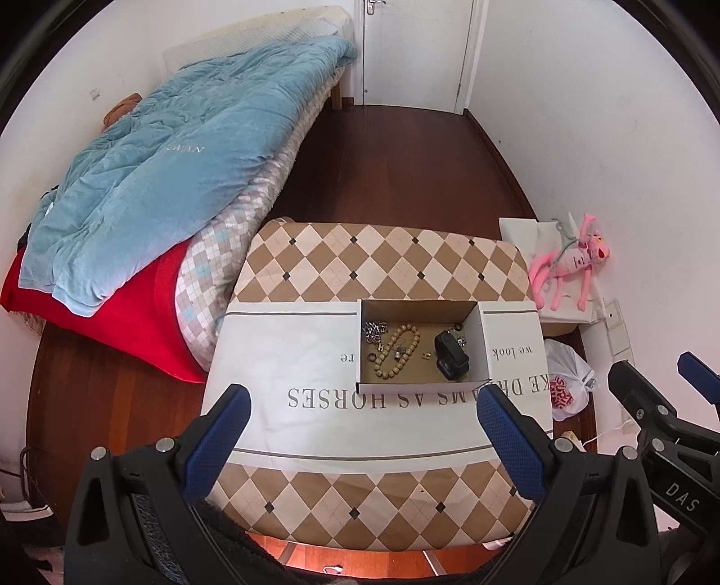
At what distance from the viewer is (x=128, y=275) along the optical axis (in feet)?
1.250

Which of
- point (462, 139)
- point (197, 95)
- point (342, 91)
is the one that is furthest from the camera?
point (342, 91)

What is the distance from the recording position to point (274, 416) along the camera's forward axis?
0.368 meters

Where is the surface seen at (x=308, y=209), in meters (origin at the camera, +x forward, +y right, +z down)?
(1.208, -0.250, -0.444)

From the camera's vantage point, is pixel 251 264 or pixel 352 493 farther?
pixel 251 264

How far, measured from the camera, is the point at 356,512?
30.3 cm

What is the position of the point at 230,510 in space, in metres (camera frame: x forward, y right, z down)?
(0.289, -0.194, 0.301)

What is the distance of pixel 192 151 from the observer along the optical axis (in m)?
0.434

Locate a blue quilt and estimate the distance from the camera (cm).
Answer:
(180, 158), 41.9 cm

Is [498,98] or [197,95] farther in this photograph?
[498,98]

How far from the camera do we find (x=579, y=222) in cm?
79.8

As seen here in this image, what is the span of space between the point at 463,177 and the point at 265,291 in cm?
137.0

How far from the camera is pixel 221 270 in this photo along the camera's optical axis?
1.627 feet

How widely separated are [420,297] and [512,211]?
116.8 centimetres

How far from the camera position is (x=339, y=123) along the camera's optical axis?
5.524 feet

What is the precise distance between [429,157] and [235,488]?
1.749 meters

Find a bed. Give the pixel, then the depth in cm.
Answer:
[252, 212], 58.6 cm

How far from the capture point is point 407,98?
1.806 metres

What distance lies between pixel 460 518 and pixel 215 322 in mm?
526
